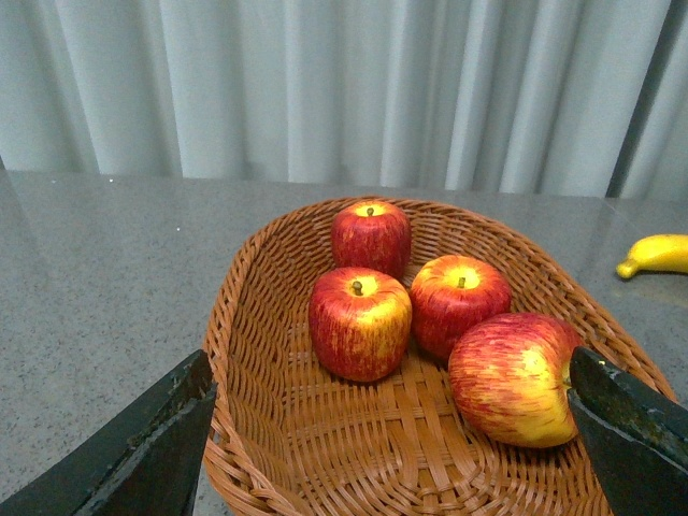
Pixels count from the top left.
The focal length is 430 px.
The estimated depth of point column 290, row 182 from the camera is 67.4 centimeters.
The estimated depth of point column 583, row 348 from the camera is 9.6 centimeters.
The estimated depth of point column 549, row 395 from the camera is 20.6 centimeters.
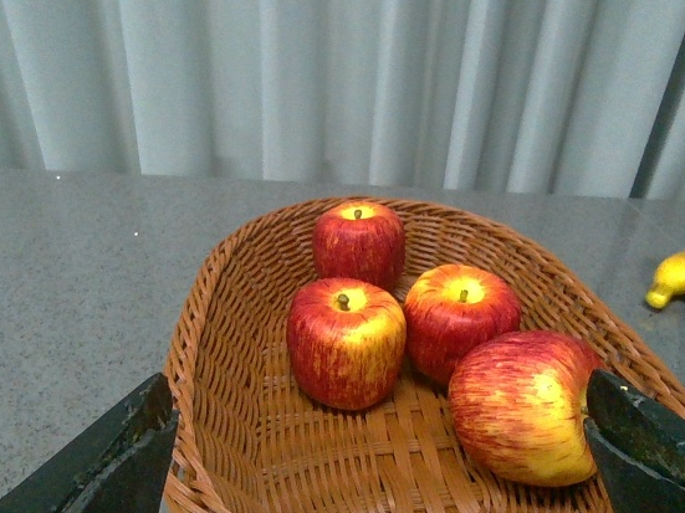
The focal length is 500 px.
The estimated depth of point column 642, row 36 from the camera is 57.9 centimeters.
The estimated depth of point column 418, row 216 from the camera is 41.7 centimeters.
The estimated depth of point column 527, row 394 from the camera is 21.5 centimeters.
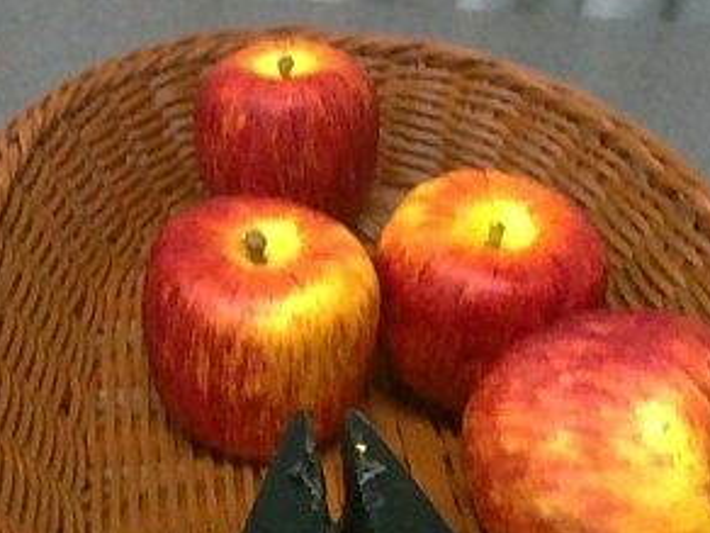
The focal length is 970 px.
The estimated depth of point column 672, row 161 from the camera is 35.1 centimeters.
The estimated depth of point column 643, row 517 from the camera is 22.1 centimeters.
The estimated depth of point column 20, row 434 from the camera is 24.7 centimeters.
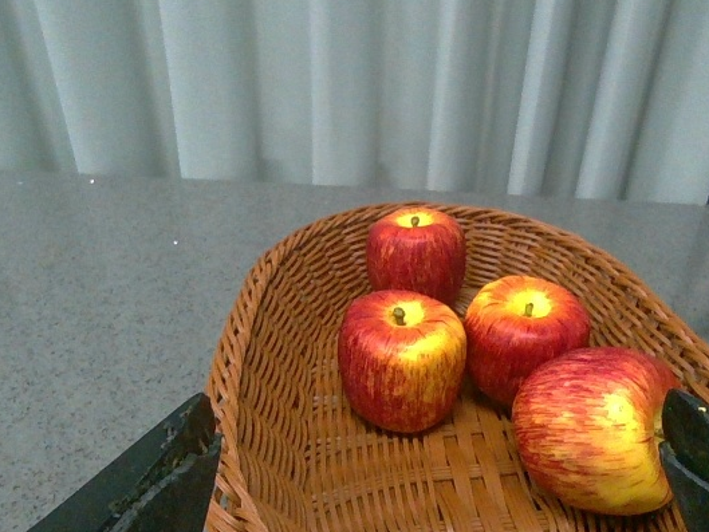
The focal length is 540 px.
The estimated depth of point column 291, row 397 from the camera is 29.0 centimeters.
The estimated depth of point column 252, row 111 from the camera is 67.2 centimeters.
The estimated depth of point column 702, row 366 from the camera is 25.1 centimeters.
